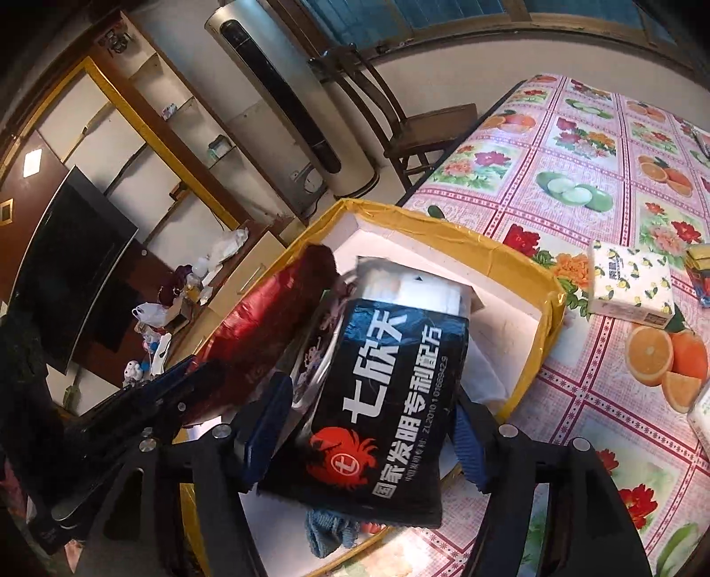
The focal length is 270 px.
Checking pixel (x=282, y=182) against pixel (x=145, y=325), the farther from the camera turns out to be pixel (x=282, y=182).
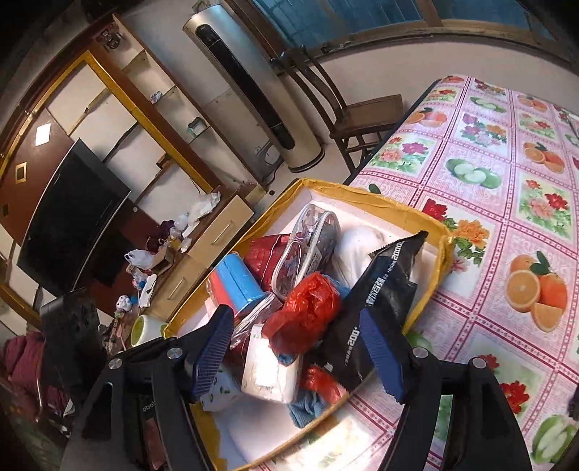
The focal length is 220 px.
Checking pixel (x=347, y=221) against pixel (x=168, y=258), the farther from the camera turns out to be pixel (x=168, y=258).
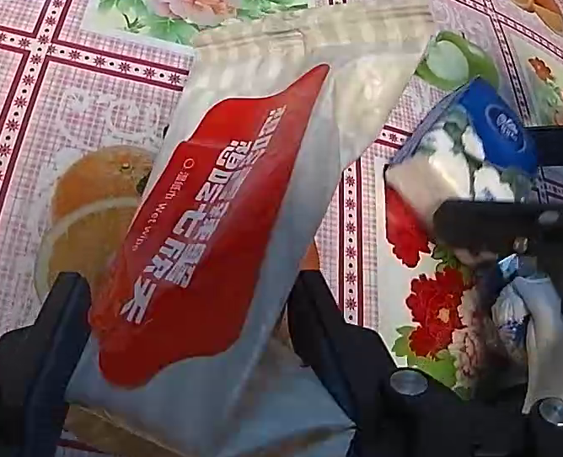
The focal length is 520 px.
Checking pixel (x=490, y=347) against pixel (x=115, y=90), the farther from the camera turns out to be pixel (x=490, y=347).
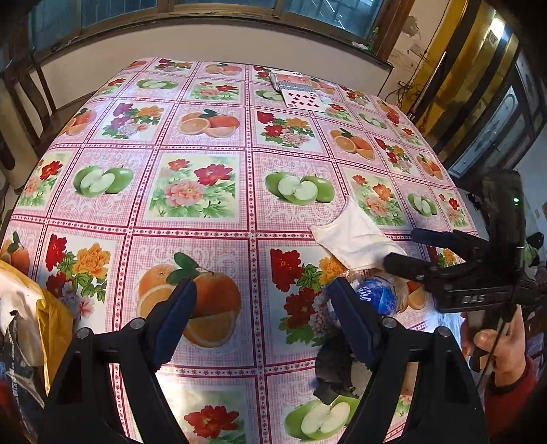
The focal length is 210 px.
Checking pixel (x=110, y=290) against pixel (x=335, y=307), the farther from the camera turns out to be pixel (x=110, y=290).
